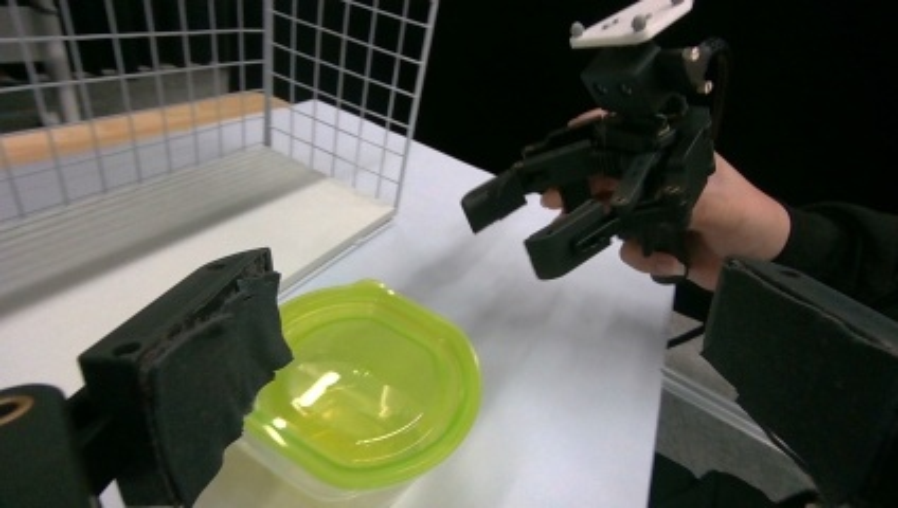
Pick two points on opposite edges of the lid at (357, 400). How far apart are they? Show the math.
Real size ≈ 9.1 cm
Edge pixels: (314, 478), (412, 302)
Apparent size = √((412 - 314)² + (478 - 302)²) = 201 px
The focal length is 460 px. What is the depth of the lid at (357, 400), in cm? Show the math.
Distance = focal length × real size / apparent size = 460 × 9.1 / 201 = 20.8 cm
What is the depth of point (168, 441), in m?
0.060
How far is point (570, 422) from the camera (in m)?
0.283
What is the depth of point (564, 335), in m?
0.349
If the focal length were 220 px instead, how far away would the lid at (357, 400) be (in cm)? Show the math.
Distance = focal length × real size / apparent size = 220 × 9.1 / 201 = 10.0 cm
